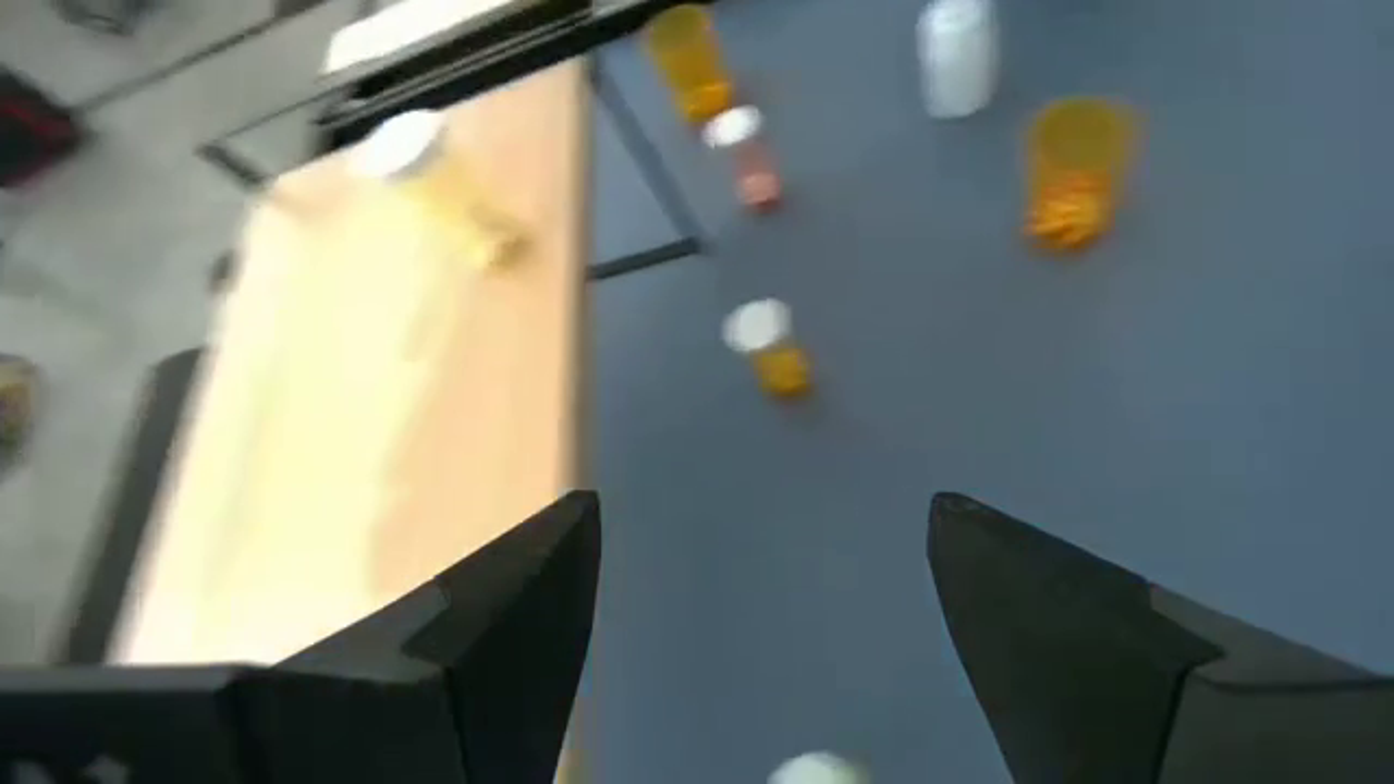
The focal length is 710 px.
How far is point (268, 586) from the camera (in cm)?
25.4
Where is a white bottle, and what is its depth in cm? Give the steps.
Location: (974, 55)
Edge pixels: (920, 58), (998, 58)
Apparent size = 998 − 920 = 78 px
Real size ≈ 4.2 cm
Distance from the camera = focal length × real size / apparent size = 710 × 4.2 / 78 = 38.2 cm
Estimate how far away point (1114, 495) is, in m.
0.301
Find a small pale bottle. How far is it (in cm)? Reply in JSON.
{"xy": [756, 329], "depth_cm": 32.7}
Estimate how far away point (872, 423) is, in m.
0.353
